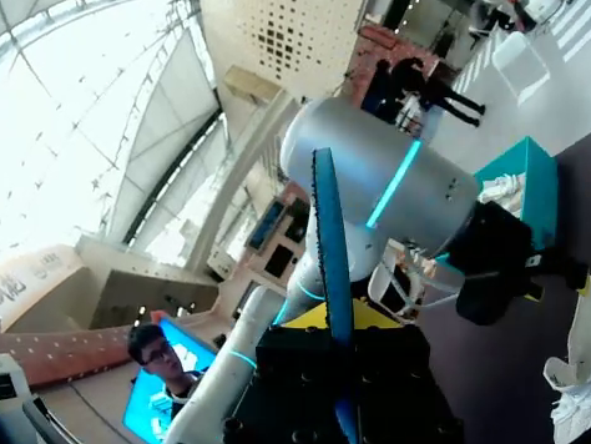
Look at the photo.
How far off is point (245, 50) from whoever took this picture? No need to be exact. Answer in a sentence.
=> The z-distance from the camera to point (245, 50) is 668 cm.
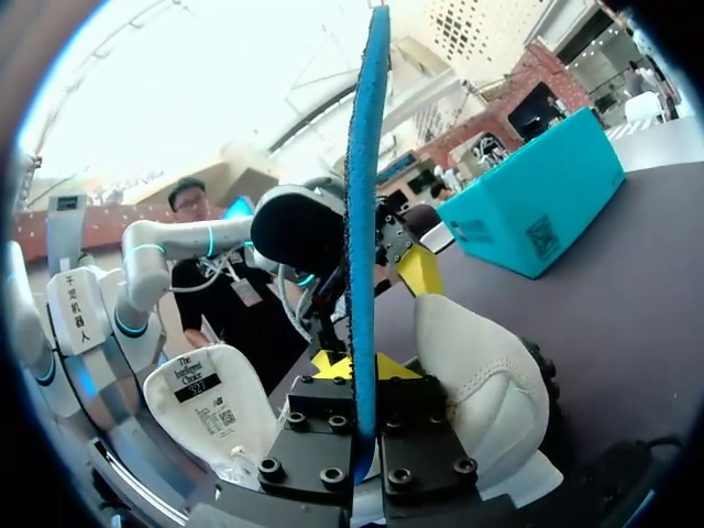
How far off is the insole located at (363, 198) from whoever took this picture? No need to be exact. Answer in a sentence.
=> The z-distance from the camera to the insole located at (363, 198) is 6 cm.
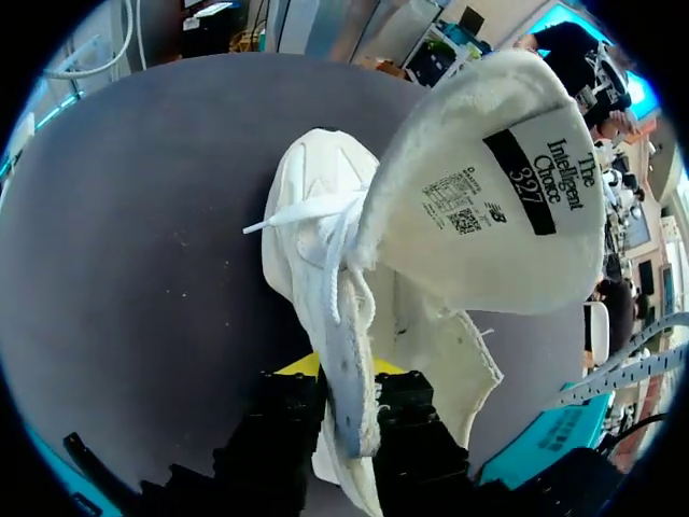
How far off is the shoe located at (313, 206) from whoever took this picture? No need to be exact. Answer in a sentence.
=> The z-distance from the camera to the shoe located at (313, 206) is 10 cm.
